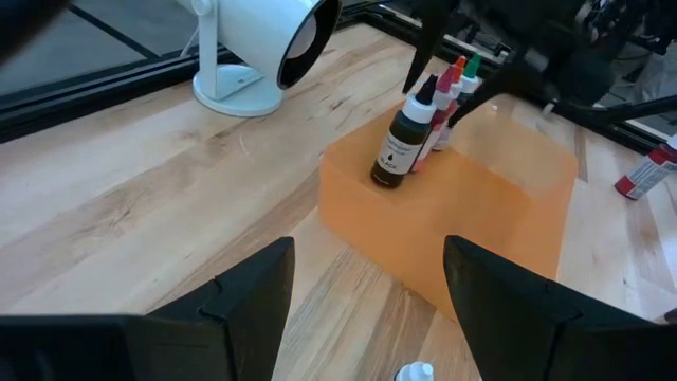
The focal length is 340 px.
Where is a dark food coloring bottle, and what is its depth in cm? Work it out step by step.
Position in the image: (409, 126)
Edge pixels: (381, 185), (434, 76)
Size in the image = √((434 - 381)² + (185 - 76)²) = 121 px
Physical size ≈ 12.1 cm
Depth = focal length × physical size / size in the image = 340 × 12.1 / 121 = 34.0 cm
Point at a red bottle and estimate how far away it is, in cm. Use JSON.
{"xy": [657, 167], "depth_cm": 46.1}
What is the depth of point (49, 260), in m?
0.232
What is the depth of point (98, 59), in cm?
191.8
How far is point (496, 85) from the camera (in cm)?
28.3
